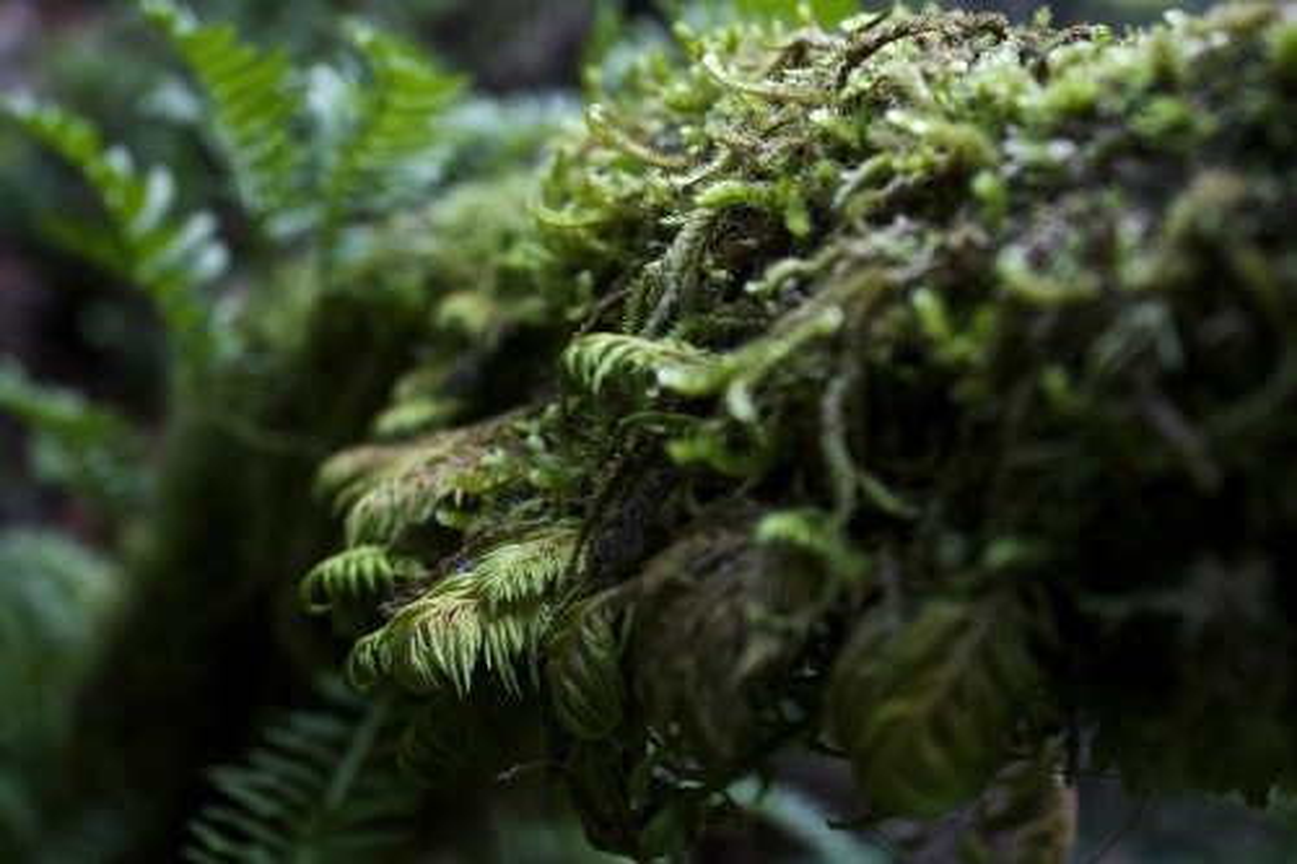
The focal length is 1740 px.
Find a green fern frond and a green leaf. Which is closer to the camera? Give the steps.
Green fern frond: pixel (473, 621), depth ≈ 32.4 cm
Green leaf: pixel (932, 701), depth ≈ 26.8 cm
Comparison: 26.8 < 32.4
Closer: green leaf
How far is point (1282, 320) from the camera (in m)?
0.258
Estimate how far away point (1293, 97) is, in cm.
27.0
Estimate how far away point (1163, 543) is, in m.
0.270
